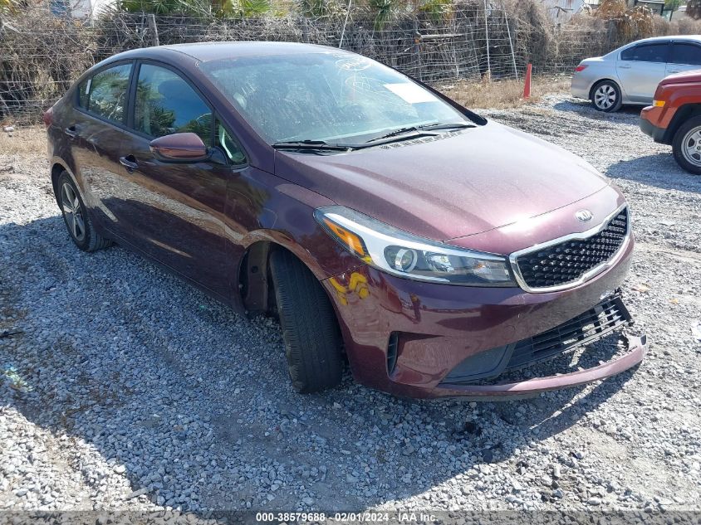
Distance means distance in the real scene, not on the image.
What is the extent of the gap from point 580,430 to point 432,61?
1413 centimetres

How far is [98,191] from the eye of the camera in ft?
15.3

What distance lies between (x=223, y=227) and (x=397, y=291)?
1.25 meters

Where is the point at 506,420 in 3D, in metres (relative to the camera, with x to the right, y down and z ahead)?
(0.80, 0.81, 3.02)

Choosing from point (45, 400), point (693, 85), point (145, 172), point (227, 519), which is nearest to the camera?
point (227, 519)

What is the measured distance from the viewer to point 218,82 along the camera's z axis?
3540 millimetres

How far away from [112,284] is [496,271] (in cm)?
329

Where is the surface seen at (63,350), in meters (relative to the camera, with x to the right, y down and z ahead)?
(-1.83, 0.56, 3.77)

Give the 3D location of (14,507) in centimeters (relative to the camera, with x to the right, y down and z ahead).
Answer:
(-145, 106, 255)

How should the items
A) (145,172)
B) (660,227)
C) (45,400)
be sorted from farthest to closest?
1. (660,227)
2. (145,172)
3. (45,400)

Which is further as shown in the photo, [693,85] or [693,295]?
[693,85]

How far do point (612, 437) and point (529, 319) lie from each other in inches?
31.3

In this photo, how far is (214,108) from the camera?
344 centimetres

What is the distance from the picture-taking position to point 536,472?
268cm

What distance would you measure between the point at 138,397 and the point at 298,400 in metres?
0.90

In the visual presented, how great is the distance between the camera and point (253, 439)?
2.94m

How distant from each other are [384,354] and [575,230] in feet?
3.58

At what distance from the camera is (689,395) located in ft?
10.4

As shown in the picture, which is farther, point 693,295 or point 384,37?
point 384,37

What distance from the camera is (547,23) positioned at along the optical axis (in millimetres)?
18558

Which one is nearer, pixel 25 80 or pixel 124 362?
pixel 124 362

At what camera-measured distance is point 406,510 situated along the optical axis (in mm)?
2500

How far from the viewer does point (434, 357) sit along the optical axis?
2.64 m
